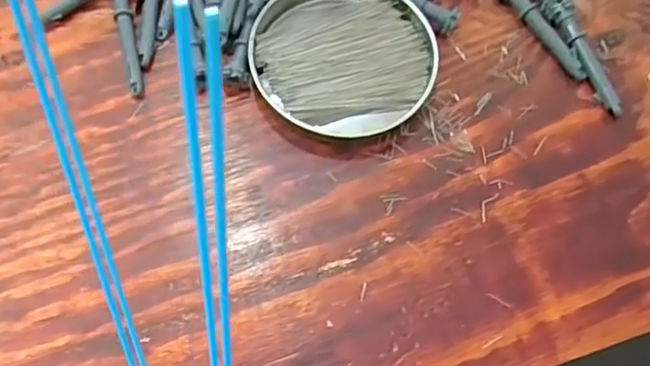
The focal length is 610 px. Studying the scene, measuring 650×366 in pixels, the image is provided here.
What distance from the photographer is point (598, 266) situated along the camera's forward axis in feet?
1.365

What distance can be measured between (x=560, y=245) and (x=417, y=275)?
0.331 feet

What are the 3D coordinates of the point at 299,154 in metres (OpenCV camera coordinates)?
(-0.019, -0.020, 0.438)

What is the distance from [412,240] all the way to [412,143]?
7.4 cm

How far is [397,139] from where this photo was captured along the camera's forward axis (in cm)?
44.5

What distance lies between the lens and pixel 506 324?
1.301 ft

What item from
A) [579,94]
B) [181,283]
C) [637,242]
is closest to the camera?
[181,283]

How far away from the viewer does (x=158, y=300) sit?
380 millimetres

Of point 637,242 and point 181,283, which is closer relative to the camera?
point 181,283

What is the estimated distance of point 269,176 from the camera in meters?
0.431

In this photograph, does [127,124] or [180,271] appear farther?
[127,124]

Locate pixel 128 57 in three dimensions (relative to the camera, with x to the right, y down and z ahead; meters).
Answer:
(-0.144, -0.092, 0.441)

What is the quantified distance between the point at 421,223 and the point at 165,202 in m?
0.175

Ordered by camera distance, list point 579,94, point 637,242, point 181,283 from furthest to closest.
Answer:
point 579,94 → point 637,242 → point 181,283

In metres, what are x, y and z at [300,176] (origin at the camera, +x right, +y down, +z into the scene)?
(-0.018, -0.005, 0.431)

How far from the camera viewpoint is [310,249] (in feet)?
1.332

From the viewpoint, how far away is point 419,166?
43.7 cm

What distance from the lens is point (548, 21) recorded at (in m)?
0.483

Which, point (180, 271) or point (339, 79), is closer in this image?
point (180, 271)

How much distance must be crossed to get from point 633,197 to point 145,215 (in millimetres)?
339

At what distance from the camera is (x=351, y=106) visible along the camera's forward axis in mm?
442

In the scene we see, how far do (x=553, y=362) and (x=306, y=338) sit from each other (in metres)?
0.157

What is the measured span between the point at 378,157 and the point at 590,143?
0.507 ft
